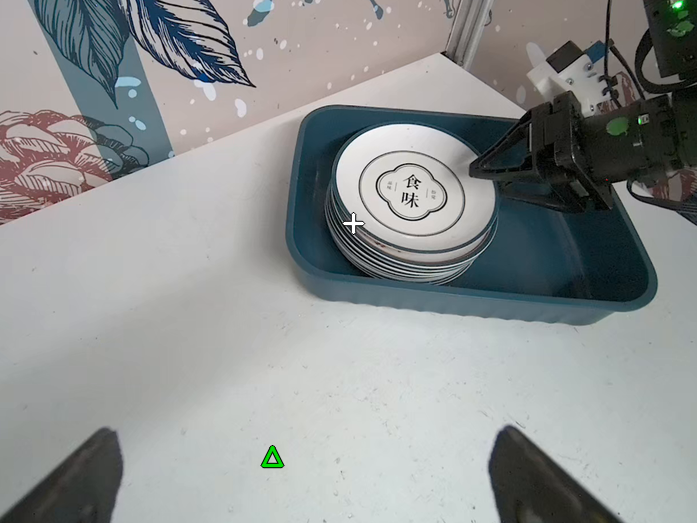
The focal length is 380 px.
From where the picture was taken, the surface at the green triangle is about 33.6 cm away.
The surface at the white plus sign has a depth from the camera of 40.9 cm.
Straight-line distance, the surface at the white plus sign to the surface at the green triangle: 21.7 cm.
